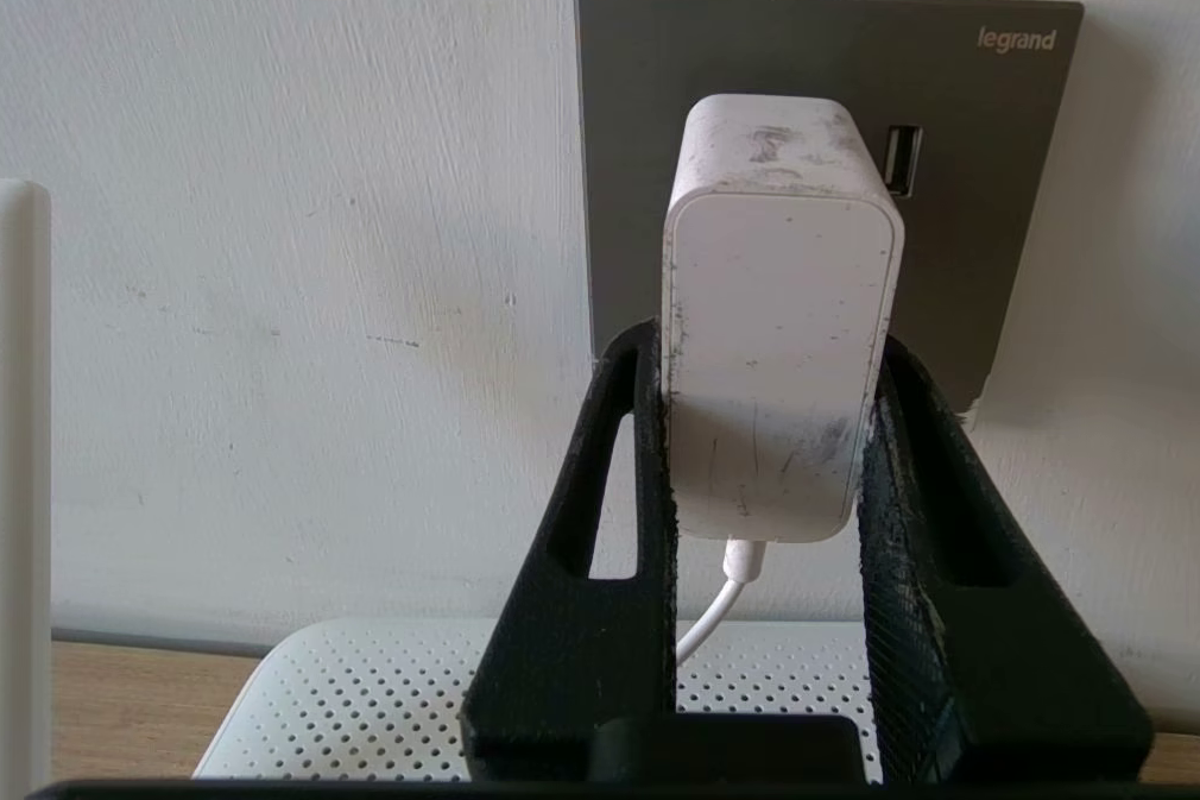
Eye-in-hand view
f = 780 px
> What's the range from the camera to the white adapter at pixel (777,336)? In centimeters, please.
about 10.9cm
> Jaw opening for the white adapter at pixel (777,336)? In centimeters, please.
about 3.1cm
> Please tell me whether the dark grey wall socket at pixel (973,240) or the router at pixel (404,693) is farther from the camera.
the router
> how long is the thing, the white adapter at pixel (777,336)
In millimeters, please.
about 74mm
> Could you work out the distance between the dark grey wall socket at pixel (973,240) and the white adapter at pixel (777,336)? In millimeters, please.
about 73mm
